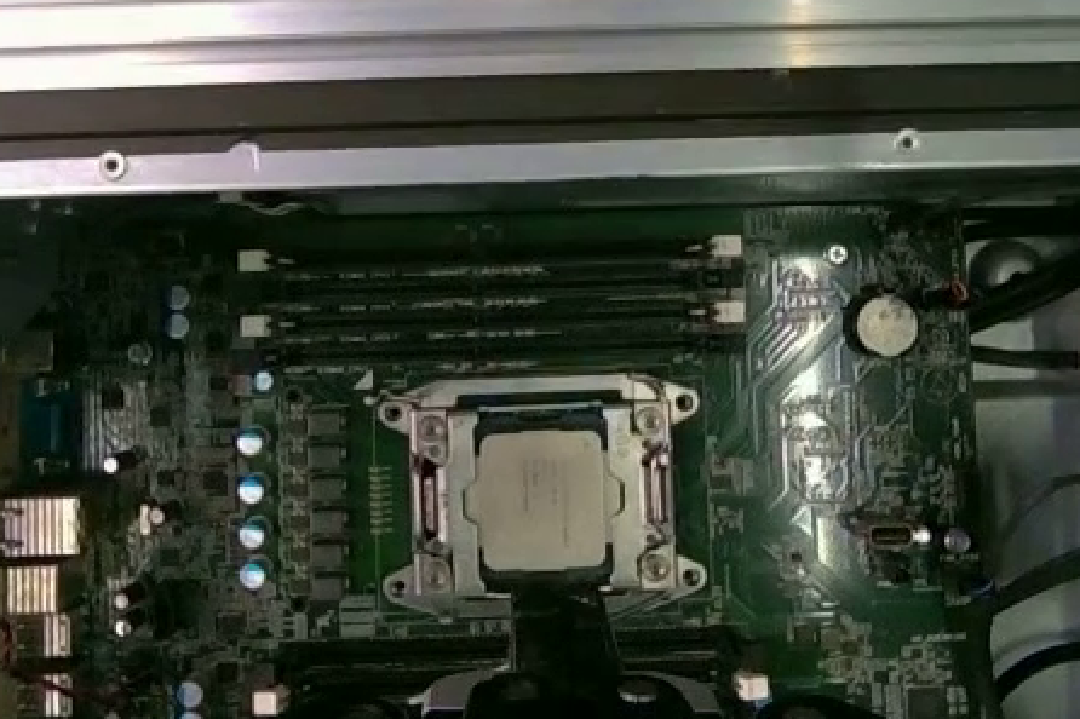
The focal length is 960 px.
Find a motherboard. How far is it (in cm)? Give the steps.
Location: (316, 434)
Opposite edges: (4, 499), (972, 460)
Apparent span = sqrt((972 - 4)**2 + (499 - 460)**2) = 969 px
True span ~ 30.2 cm
Distance from the camera = focal length * true span / apparent span = 960 * 30.2 / 969 = 29.9 cm
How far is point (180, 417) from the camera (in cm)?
30.8
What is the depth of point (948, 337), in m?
0.32
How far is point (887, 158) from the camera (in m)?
0.17
